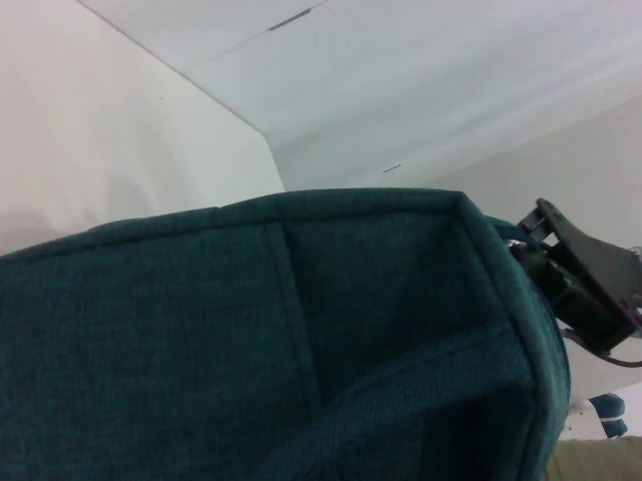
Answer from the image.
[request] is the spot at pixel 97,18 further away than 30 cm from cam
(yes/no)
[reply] yes
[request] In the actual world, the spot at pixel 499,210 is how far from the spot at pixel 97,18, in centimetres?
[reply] That's roughly 124.7 cm.
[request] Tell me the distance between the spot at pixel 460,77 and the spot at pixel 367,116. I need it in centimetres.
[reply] That's roughly 14.4 cm.
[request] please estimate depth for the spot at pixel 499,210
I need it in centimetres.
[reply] Around 155.4 cm.
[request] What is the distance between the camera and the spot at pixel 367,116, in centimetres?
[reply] Roughly 91.9 cm from the viewpoint.
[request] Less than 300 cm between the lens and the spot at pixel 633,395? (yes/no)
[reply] yes
